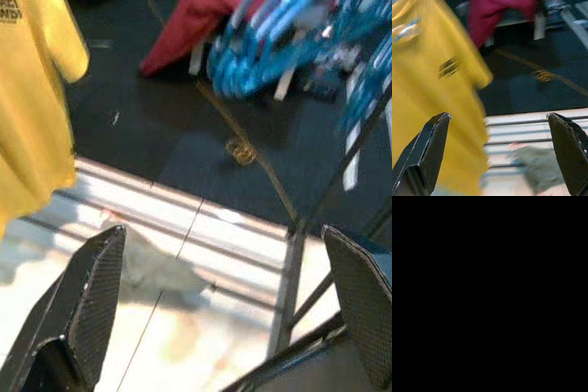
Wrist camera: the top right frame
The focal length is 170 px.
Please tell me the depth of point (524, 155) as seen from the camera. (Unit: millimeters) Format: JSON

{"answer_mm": 764}

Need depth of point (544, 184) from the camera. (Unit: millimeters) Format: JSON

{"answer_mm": 752}

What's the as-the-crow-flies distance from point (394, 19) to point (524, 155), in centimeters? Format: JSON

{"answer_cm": 70.3}

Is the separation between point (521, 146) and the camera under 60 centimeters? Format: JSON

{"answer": false}

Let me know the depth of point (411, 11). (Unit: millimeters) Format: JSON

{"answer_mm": 316}

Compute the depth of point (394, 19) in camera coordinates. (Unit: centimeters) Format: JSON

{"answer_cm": 28.9}

